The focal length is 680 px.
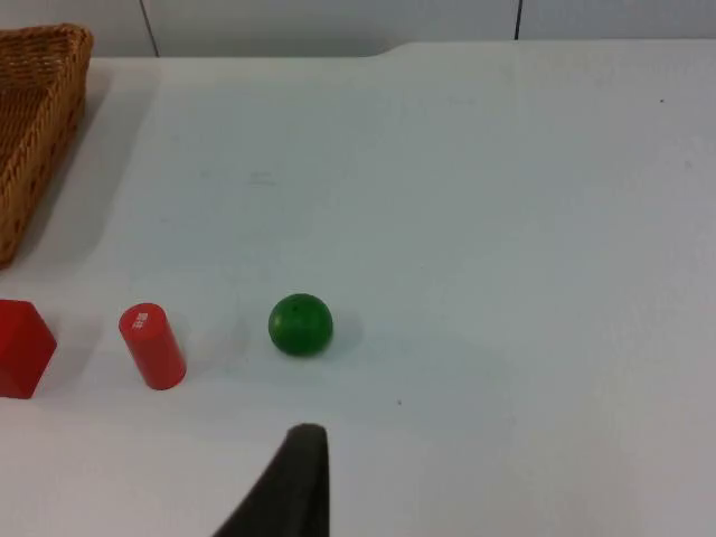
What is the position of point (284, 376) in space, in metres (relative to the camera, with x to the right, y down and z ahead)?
(-0.049, 0.060, 0.462)

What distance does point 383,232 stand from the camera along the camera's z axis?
0.545 m

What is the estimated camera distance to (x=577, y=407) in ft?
1.421

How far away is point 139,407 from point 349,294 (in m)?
0.165

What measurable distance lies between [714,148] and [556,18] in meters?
0.229

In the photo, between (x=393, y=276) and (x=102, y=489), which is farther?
(x=393, y=276)

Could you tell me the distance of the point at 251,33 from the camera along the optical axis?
0.749 metres

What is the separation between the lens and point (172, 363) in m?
0.448

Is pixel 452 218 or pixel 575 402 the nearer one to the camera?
pixel 575 402

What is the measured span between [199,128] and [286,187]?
0.414 ft

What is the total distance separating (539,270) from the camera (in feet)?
1.668

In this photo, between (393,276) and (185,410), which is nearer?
(185,410)

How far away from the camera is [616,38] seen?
72.4 cm

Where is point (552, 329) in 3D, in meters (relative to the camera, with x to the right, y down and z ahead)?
(0.135, 0.029, 0.473)

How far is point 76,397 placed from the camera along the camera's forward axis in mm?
462

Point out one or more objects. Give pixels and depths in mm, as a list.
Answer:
- green ball [300, 324]: 444 mm
- upright red cylinder [152, 346]: 424 mm
- red cube [20, 348]: 446 mm

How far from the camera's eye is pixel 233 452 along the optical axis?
1.405 ft
